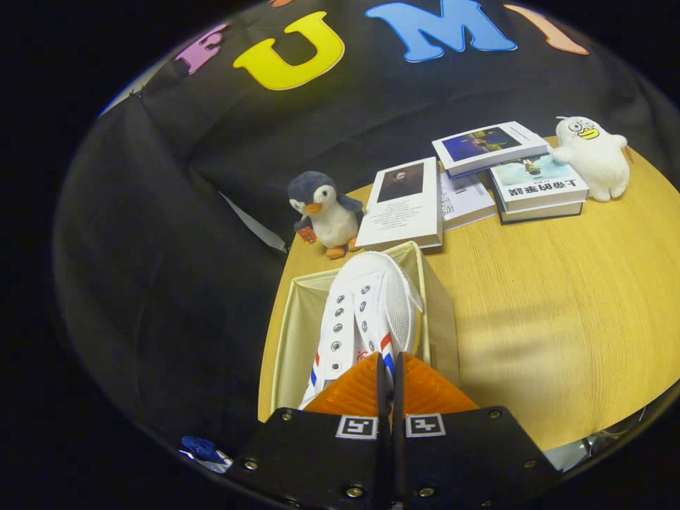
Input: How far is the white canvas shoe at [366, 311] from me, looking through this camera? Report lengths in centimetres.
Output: 15.9 cm
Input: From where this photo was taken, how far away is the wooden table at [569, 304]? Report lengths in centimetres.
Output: 20.1 cm
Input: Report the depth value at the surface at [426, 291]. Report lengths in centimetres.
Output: 20.3 cm
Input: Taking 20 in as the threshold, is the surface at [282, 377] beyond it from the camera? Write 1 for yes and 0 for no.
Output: 0
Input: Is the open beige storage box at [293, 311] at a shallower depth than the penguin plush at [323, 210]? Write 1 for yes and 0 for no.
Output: 1
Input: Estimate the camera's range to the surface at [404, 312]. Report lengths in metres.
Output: 0.149 m
